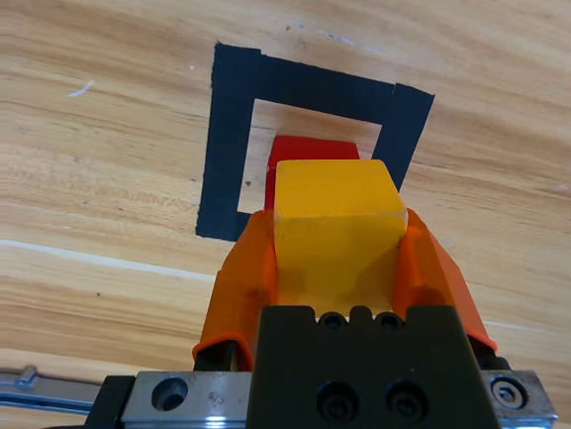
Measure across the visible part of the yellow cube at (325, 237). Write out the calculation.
Real size ≈ 3.8 cm
Endpoints: (274, 237), (402, 237)
Size in pixels = 402 - 274 = 128 px
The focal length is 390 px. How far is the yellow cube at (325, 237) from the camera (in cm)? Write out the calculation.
Distance from the camera = focal length × real size / size in pixels = 390 × 3.8 / 128 = 11.6 cm
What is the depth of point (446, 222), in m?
0.215
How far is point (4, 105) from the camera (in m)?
0.180
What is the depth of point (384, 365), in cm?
6.9
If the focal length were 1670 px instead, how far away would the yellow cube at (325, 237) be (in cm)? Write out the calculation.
Distance from the camera = focal length × real size / size in pixels = 1670 × 3.8 / 128 = 49.6 cm
